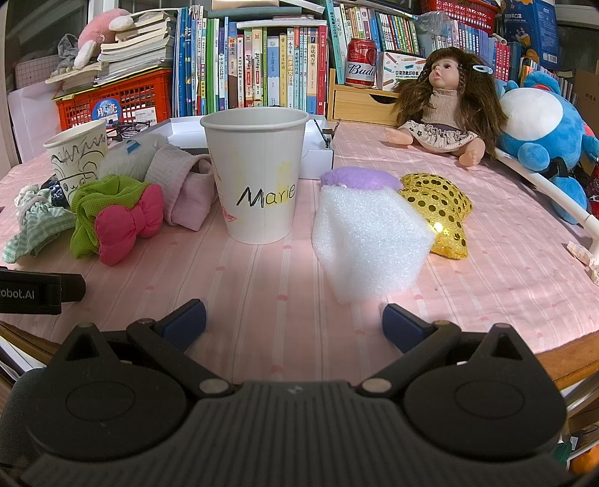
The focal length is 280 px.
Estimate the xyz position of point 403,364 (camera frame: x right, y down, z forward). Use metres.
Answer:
(0.028, 0.033, 0.065)

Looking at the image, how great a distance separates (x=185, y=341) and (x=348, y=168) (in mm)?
204

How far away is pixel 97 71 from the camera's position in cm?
45.8

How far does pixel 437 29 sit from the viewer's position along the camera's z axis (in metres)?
0.418

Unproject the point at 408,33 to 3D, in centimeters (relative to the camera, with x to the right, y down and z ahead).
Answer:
(27.1, -49.8, 49.7)

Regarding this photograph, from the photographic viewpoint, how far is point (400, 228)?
14.7cm

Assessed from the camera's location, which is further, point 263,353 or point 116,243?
point 116,243

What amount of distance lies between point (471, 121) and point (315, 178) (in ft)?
1.026

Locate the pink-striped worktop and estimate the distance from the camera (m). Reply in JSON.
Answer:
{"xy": [262, 285], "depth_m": 0.169}

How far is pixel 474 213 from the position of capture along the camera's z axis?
0.259 metres

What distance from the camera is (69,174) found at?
193 millimetres

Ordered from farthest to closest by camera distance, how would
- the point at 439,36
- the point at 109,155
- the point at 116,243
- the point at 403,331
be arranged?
the point at 439,36
the point at 109,155
the point at 116,243
the point at 403,331

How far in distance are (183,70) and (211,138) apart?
1.690 feet

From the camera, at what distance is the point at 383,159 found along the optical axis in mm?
378

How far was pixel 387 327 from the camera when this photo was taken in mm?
132

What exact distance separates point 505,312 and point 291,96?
60.7cm

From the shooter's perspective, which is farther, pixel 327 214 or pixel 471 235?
pixel 471 235

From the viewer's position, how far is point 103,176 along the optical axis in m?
0.207
